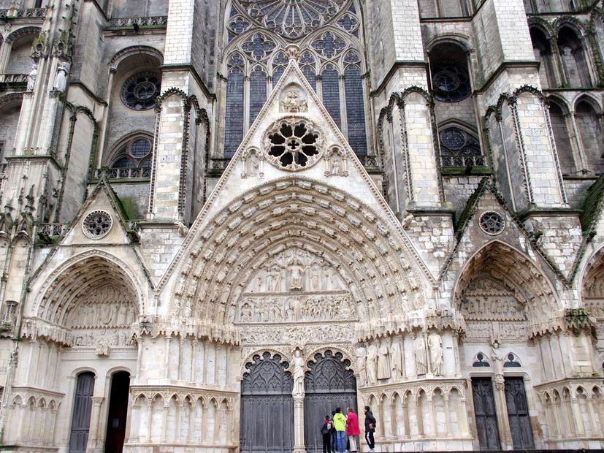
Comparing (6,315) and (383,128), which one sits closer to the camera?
(6,315)

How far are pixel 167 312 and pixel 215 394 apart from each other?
2446mm

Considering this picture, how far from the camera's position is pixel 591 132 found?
18.4 m

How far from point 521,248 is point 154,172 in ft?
32.2

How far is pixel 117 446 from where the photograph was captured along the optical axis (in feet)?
49.3

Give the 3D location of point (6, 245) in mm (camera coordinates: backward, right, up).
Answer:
(-14486, -7679, -502)

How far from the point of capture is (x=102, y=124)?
1866 centimetres

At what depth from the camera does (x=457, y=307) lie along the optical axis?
14358 millimetres

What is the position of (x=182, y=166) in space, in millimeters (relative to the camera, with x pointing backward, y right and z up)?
(-15350, -3240, 1639)

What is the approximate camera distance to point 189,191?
15.7 metres

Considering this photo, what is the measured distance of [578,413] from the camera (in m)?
13.2

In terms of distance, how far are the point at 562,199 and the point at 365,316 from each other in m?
6.06

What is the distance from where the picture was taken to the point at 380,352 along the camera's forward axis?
14.5 metres

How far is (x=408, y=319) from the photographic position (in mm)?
14033

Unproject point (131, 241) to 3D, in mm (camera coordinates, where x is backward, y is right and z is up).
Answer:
(-14772, -4492, -394)

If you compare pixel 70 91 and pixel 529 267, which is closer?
pixel 529 267

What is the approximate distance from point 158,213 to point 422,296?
7.12 m

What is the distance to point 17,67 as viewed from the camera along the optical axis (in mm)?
20163

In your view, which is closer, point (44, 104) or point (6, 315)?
point (6, 315)

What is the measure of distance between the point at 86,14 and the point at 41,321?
1066cm

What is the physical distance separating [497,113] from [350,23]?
22.9 ft
